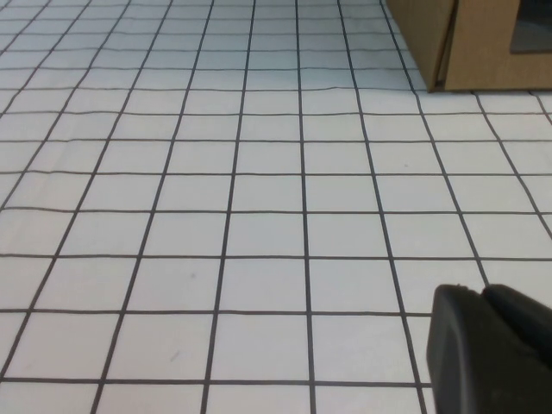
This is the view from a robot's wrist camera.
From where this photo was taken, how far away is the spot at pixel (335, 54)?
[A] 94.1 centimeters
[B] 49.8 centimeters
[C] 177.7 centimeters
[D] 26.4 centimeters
B
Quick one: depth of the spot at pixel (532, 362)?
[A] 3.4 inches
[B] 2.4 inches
A
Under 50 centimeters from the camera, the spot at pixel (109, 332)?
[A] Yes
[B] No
A
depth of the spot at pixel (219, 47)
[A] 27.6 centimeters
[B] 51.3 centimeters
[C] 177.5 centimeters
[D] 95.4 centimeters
B
